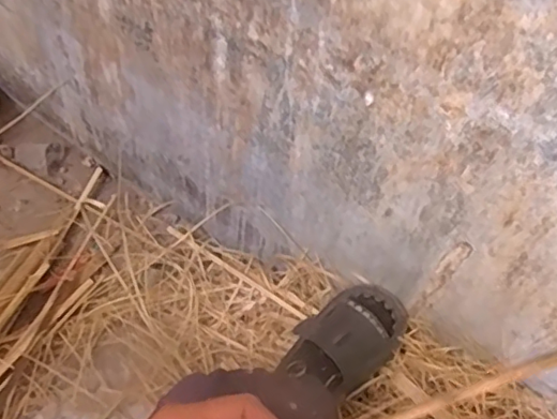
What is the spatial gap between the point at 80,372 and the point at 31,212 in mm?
372

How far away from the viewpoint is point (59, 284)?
108.3 cm

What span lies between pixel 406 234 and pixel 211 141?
0.356m

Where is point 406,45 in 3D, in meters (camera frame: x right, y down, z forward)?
(0.135, -0.172, 0.659)

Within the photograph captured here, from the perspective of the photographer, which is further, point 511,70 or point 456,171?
point 456,171

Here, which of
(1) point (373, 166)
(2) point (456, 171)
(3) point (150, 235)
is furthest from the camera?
(3) point (150, 235)

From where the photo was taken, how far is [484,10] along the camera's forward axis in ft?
1.922

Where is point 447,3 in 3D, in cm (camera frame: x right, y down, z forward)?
(16.2, -19.6, 60.5)

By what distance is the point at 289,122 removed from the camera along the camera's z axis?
844 mm

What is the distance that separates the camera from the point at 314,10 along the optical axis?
27.70 inches

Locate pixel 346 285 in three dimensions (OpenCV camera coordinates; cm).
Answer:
(11.1, 12.5, 97.5)

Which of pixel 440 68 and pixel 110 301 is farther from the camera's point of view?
pixel 110 301

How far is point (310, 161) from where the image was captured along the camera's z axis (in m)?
0.863

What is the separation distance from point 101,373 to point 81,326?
3.57 inches

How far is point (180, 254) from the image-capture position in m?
1.104

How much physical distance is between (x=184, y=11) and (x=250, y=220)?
1.228 feet

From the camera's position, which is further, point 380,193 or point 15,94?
point 15,94

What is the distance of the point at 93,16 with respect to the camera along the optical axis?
975 millimetres

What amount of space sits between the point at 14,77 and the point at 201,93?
0.612 m

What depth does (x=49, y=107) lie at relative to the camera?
1297 millimetres

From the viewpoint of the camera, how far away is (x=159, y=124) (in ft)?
3.494

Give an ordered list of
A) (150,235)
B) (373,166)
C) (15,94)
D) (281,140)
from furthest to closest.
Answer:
(15,94) > (150,235) > (281,140) > (373,166)
